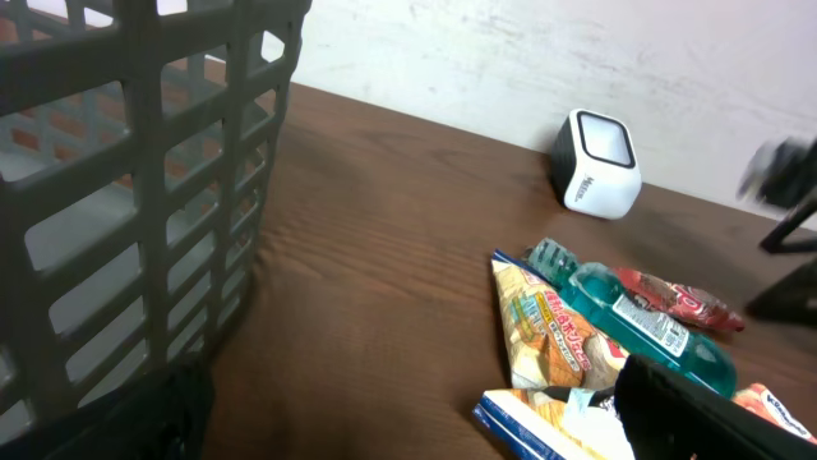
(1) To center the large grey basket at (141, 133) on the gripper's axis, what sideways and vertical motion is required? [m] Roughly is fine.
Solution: left by 0.06, up by 0.05
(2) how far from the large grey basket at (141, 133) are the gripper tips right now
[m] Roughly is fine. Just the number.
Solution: 0.08
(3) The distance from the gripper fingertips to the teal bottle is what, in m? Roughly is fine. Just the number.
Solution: 0.29
